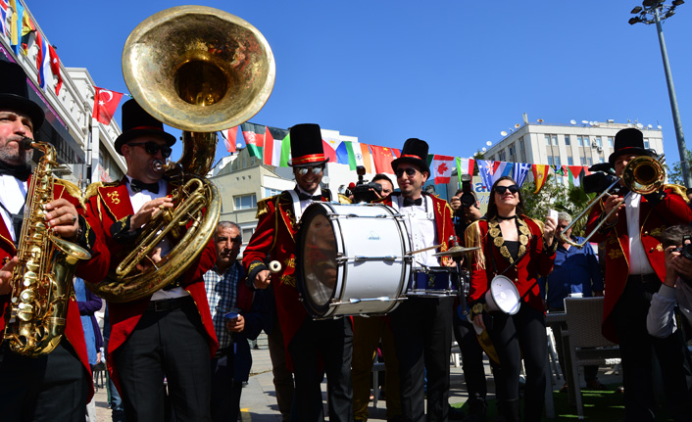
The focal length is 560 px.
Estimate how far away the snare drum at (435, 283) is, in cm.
425.8
